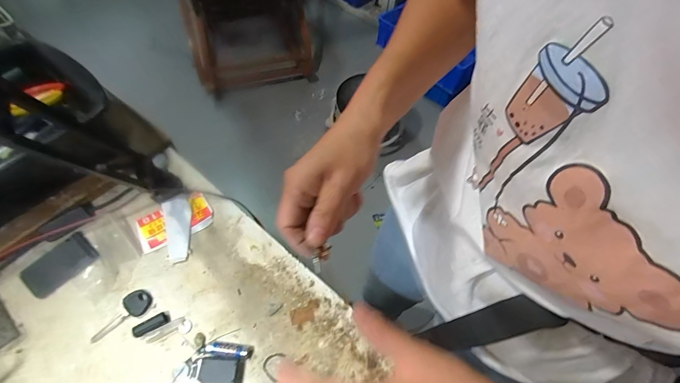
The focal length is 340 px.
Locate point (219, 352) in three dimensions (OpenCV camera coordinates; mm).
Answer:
(-142, 190, 399)

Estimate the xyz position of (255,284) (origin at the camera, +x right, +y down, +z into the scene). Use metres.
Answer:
(-0.114, 0.125, 0.457)

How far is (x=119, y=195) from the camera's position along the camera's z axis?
1.675 ft

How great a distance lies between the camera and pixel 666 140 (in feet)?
0.469

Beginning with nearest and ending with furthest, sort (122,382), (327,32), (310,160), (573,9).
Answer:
(573,9) < (310,160) < (122,382) < (327,32)

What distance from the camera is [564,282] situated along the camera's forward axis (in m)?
0.206

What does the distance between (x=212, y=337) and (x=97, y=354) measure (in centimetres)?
13.3

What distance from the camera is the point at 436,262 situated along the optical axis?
365 millimetres

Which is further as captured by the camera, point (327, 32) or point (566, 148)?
point (327, 32)

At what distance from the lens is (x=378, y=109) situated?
0.255 meters

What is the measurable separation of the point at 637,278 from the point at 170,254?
1.613 ft

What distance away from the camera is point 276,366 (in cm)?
40.5

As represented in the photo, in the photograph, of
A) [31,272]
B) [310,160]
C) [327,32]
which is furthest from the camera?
[327,32]

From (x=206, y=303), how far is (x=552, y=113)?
430 millimetres

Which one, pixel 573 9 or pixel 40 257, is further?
pixel 40 257

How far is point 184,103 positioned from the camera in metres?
2.005

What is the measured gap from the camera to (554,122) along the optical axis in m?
0.181

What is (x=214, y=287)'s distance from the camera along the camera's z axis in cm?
45.2

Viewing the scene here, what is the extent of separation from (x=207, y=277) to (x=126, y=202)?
0.179m

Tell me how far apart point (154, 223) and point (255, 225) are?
0.481ft

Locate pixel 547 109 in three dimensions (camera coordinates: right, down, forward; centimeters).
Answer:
(11.1, -4.4, 18.2)

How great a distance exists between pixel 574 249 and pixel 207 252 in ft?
1.416

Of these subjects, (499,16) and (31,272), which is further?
(31,272)
